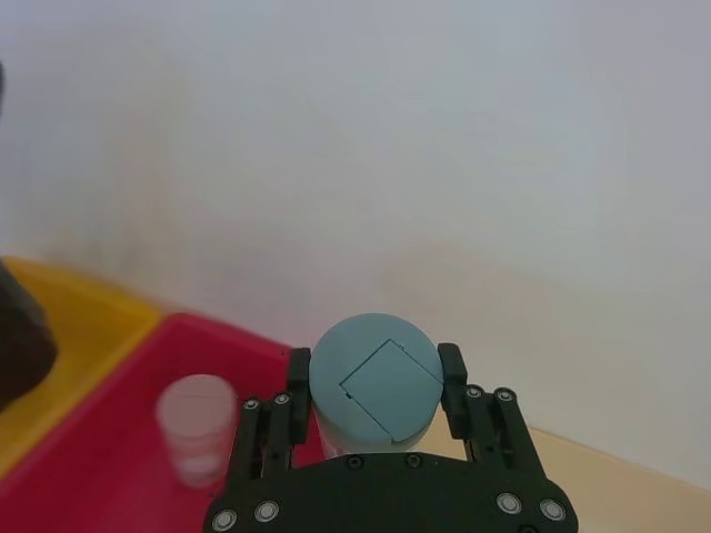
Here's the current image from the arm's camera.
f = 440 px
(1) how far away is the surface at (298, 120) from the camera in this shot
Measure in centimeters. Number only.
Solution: 26.5
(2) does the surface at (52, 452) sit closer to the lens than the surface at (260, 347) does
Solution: yes
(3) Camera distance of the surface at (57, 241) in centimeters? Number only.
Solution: 40.3
